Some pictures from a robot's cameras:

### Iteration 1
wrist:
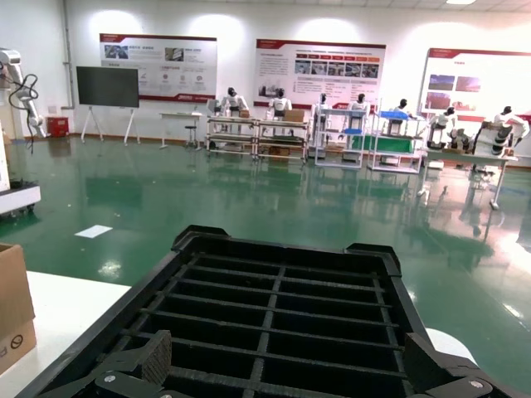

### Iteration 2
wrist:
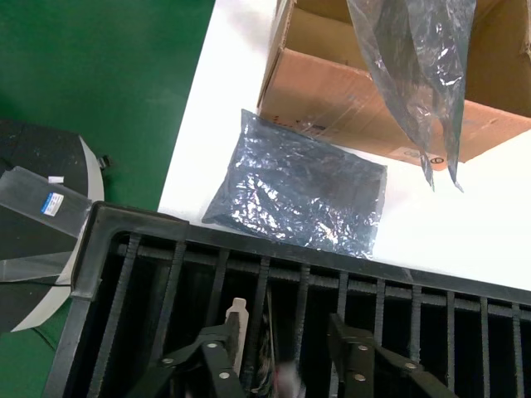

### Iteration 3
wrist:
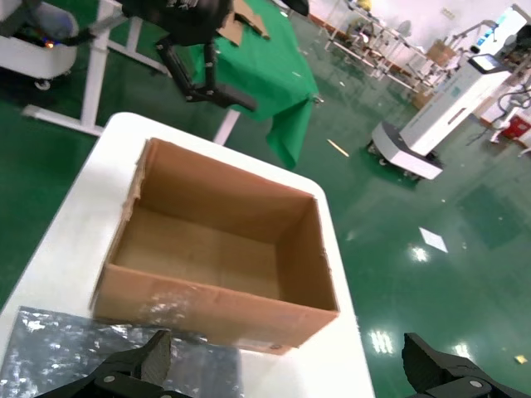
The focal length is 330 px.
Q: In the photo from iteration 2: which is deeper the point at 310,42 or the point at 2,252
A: The point at 2,252 is the farther one.
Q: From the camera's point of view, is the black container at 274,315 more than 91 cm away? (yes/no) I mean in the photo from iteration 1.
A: no
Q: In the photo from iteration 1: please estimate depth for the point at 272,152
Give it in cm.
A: It's roughly 611 cm from the lens.
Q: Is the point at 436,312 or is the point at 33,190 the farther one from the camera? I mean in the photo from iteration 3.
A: The point at 436,312, I'd say.
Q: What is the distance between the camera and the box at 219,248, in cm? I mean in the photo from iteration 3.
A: It's about 64 cm away.
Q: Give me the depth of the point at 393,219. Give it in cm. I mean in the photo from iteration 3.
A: Maybe 262 cm.
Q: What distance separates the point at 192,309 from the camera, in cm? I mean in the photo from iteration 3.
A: It's about 41 cm away.
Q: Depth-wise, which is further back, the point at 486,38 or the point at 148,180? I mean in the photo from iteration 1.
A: The point at 486,38.
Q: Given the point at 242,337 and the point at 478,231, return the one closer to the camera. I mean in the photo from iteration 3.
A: The point at 242,337 is nearer the lens.
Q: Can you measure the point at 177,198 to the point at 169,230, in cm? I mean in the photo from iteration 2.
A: Somewhere around 17 cm.
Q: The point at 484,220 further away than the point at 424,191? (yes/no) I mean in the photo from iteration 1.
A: no
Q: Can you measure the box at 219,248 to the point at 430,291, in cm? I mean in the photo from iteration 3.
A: That's roughly 204 cm.
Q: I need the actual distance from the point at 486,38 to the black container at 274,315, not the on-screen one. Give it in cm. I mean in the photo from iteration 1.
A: The distance is about 747 cm.
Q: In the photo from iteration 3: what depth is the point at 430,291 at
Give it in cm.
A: Roughly 220 cm from the viewpoint.
